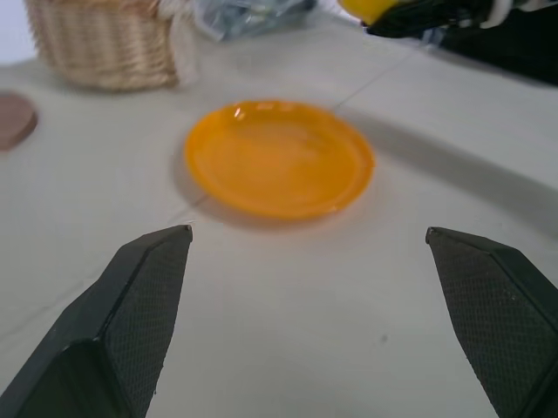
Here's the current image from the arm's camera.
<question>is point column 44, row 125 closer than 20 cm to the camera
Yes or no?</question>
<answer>no</answer>
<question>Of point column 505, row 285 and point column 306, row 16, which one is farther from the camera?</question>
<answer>point column 306, row 16</answer>
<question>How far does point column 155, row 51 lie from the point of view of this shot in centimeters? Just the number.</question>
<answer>40.9</answer>
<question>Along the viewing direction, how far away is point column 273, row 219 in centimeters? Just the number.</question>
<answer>30.7</answer>
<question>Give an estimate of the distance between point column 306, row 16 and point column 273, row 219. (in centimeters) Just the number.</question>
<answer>50.8</answer>
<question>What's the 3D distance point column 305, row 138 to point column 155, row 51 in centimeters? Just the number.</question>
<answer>20.9</answer>
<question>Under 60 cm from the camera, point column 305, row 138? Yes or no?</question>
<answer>yes</answer>
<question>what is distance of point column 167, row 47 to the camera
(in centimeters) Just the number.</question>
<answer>41.2</answer>
